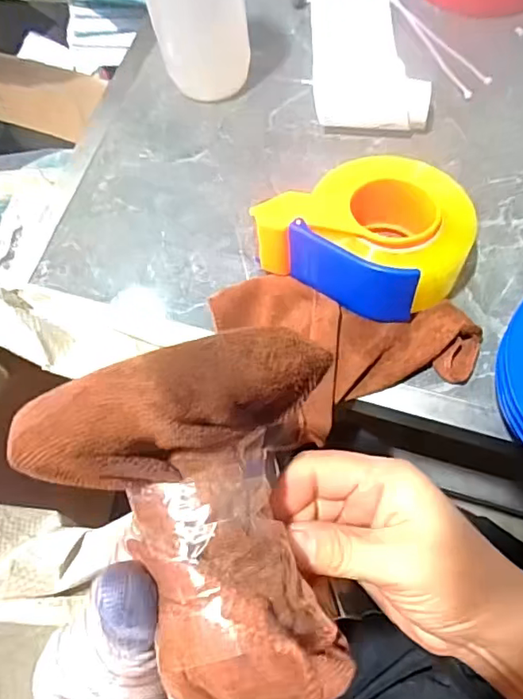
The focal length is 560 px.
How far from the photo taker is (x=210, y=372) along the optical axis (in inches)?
7.01

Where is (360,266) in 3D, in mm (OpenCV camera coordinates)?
(79, -65, 453)

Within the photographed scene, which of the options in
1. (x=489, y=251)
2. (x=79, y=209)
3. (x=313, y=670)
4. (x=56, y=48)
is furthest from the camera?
(x=56, y=48)

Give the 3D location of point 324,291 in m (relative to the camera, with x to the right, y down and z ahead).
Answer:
(0.055, -0.048, 0.485)

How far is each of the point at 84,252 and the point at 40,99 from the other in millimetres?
592

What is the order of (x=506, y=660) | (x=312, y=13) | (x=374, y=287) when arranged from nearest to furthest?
(x=506, y=660) < (x=374, y=287) < (x=312, y=13)

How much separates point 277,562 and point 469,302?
1.231 feet

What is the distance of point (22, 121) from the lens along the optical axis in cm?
104.3

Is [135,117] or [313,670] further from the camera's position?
[135,117]

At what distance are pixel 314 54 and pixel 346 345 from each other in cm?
34.6

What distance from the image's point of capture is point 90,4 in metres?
0.963

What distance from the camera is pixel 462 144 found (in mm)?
576

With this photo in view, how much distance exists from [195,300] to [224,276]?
1.47 inches

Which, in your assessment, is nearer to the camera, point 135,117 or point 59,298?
point 59,298

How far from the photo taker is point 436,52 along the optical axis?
623 mm

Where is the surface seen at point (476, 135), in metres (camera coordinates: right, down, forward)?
(0.217, -0.213, 0.580)

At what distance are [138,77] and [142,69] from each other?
0.044ft

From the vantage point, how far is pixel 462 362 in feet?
1.532

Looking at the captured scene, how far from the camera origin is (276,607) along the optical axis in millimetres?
186

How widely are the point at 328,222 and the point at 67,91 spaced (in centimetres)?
72.6

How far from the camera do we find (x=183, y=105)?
2.076ft

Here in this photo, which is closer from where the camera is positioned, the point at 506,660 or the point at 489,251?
the point at 506,660

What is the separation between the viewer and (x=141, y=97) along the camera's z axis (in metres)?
0.647
